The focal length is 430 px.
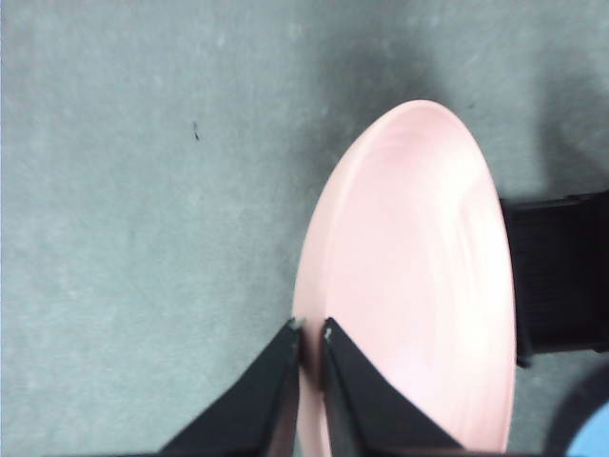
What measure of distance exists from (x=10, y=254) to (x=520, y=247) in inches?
16.84

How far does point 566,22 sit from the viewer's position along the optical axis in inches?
14.45

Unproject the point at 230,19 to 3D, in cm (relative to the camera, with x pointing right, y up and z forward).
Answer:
(-7.3, 19.0, 39.3)

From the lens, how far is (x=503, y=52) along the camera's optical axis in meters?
0.37

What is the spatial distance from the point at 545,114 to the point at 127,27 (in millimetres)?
376

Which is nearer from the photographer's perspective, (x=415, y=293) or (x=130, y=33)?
(x=415, y=293)

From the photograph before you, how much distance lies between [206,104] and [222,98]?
14mm

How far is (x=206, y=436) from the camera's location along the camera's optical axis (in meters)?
0.07

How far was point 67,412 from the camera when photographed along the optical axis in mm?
360

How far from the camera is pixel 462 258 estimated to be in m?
0.25

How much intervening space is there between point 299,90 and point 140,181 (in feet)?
0.53

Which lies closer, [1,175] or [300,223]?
[300,223]

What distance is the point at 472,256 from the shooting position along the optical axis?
252 mm

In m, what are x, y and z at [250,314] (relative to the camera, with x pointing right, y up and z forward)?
(-0.051, -0.071, 0.358)

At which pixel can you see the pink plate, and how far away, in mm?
(420,276), 221 mm

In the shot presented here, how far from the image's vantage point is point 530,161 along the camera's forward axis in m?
0.35

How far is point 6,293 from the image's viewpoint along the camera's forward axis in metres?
0.38
